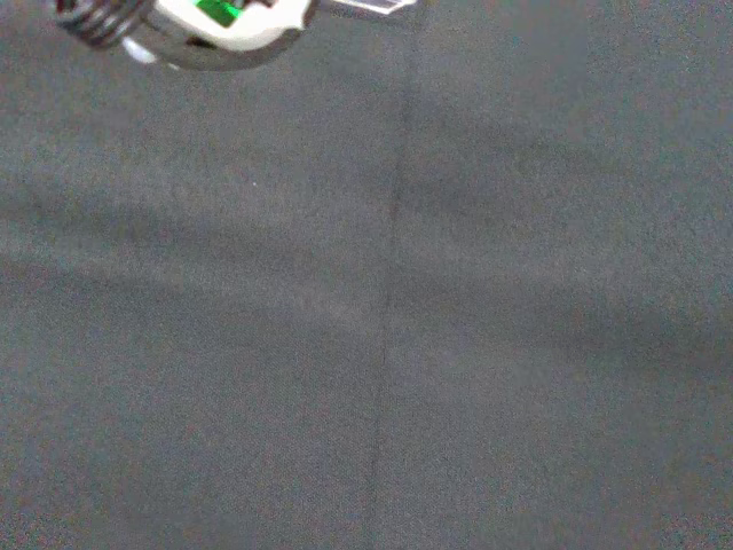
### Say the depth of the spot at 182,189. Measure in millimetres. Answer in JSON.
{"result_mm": 253}

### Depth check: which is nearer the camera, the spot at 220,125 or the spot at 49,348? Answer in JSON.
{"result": "spot at 49,348"}

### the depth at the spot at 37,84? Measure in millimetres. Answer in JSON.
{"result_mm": 262}

